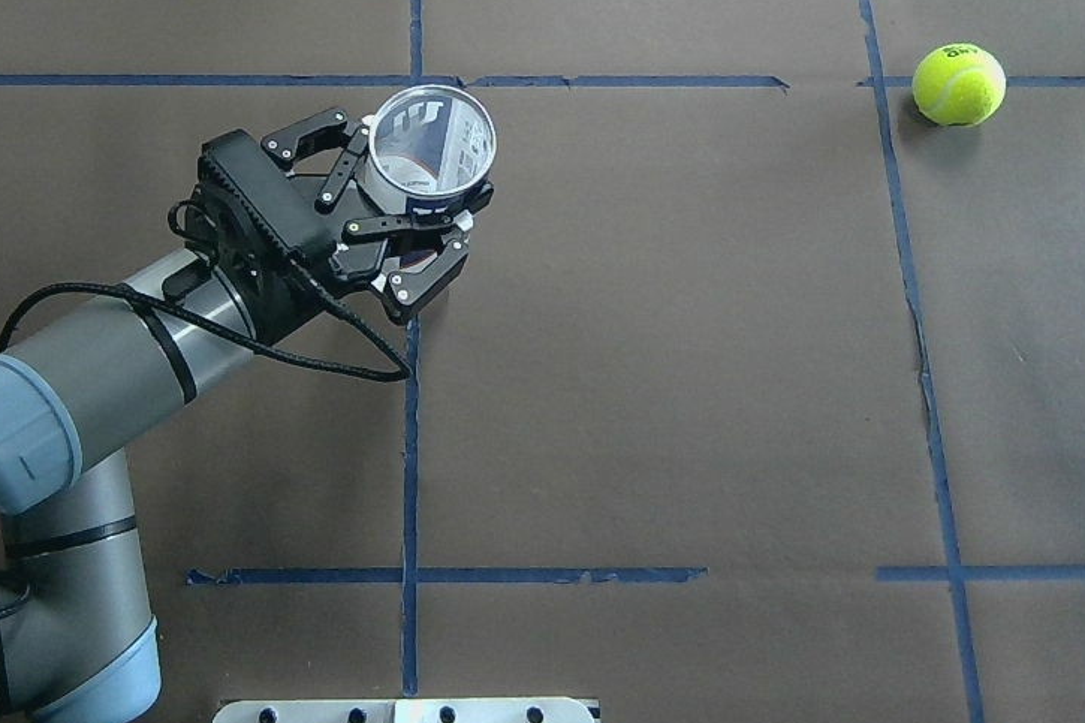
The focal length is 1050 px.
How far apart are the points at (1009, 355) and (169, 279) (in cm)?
65.0
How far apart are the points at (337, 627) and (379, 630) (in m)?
0.030
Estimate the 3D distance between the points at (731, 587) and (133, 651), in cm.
41.8
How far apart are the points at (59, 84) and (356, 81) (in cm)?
25.4
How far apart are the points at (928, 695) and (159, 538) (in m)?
0.556
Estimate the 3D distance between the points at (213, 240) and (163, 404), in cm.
9.0
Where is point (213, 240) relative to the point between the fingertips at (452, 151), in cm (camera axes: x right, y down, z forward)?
-12.8, 5.3, -12.3
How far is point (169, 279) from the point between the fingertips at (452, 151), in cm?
20.8
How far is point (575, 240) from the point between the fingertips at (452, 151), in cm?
21.5
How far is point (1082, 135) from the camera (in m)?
0.890
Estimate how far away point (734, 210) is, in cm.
85.9
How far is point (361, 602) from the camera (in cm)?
74.9
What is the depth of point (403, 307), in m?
0.606
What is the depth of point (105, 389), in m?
0.525
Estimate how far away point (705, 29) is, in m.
0.922
